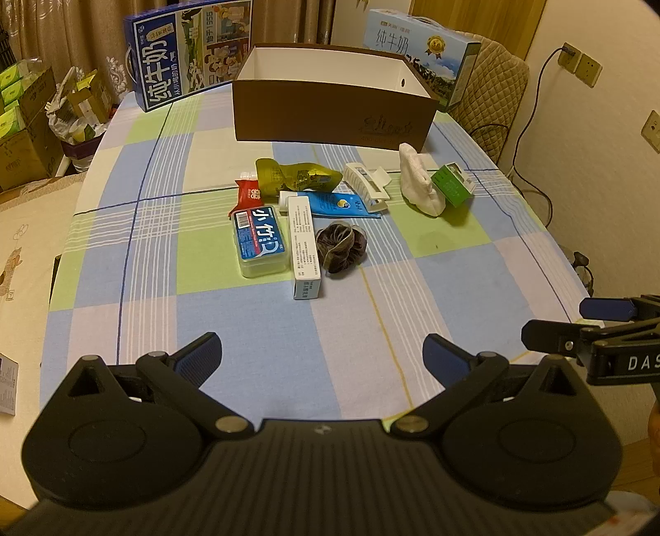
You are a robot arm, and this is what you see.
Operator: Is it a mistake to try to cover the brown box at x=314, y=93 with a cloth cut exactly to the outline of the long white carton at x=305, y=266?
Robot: Yes.
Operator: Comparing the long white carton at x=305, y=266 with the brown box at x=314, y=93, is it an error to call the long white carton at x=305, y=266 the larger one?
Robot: Yes.
